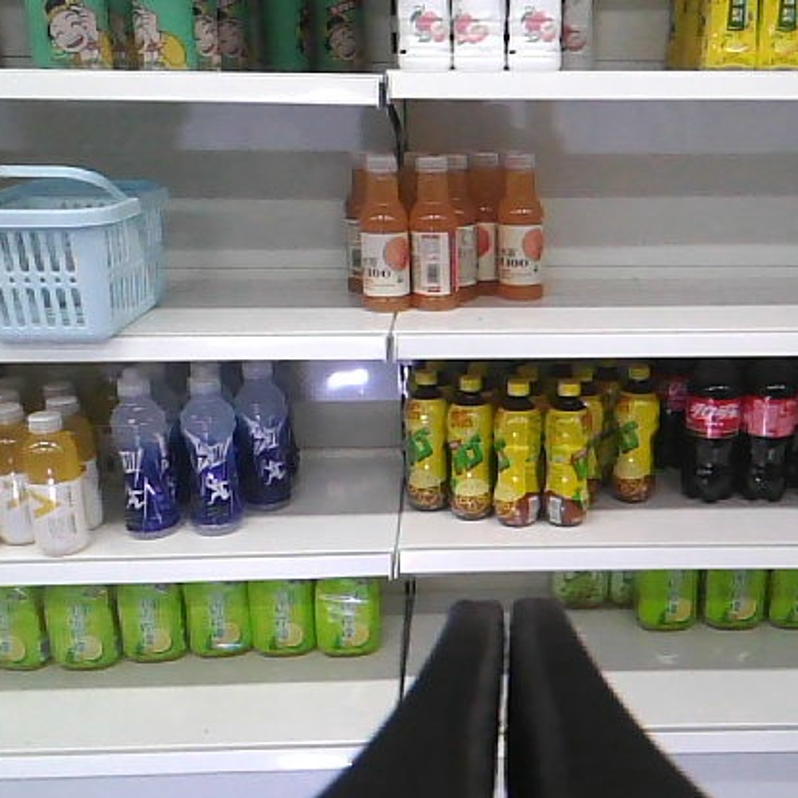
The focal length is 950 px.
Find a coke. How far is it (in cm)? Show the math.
Position in the image: (712, 402)
Opposite edges: (685, 429), (739, 433)
Apparent span = √((739 − 685)² + (433 − 429)²) = 54 px
True span ≈ 7.7 cm
Distance from the camera = focal length × true span / apparent span = 950 × 7.7 / 54 = 135.5 cm
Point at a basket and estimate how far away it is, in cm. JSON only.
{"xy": [58, 249], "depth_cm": 105.4}
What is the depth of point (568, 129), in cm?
142.2
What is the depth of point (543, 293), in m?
1.375
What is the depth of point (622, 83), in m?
1.058
